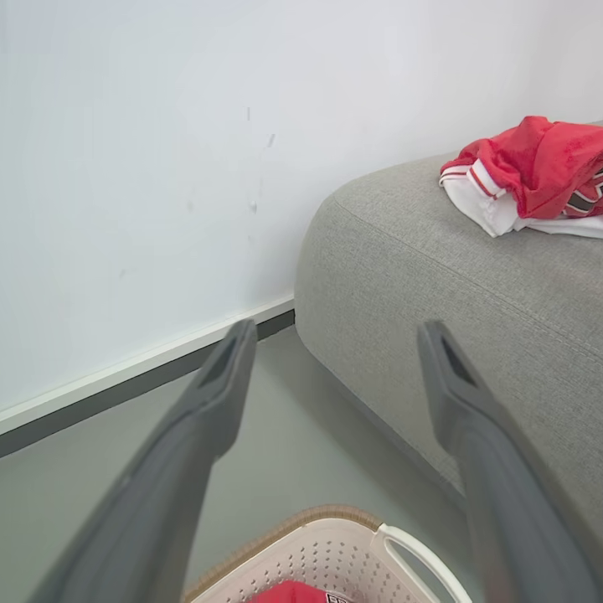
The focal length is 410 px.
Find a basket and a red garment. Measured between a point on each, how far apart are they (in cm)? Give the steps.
Basket: pixel (327, 549), depth ≈ 39.4 cm
Red garment: pixel (546, 160), depth ≈ 34.3 cm
Gap in the image plane ≈ 41.0 cm
Depth gap = 39.4 - 34.3 = 5.1 cm
Total distance = √(gap in the image plane² + depth gap²) = √(41.0² + 5.1²) = 41.3 cm
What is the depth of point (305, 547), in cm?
38.5
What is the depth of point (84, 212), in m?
0.445
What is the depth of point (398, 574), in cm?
36.7
